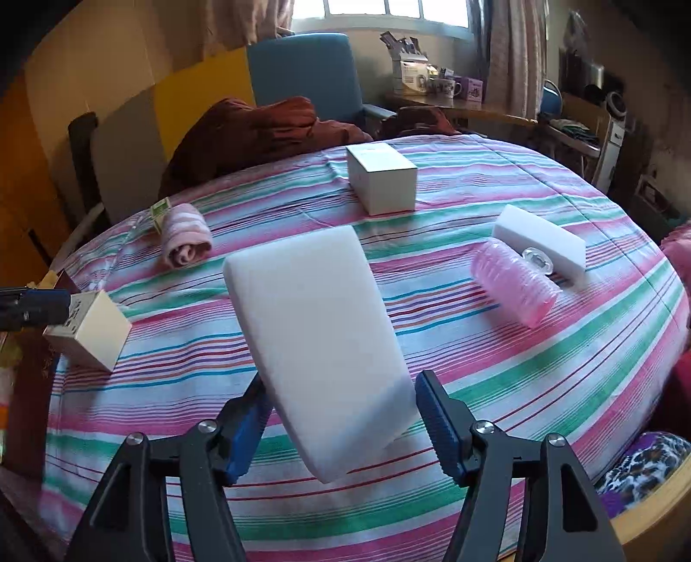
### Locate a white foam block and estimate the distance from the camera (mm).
315,329, 97 millimetres

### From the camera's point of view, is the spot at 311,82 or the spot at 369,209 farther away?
the spot at 311,82

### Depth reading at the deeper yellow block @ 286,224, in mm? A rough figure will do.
no deeper yellow block visible

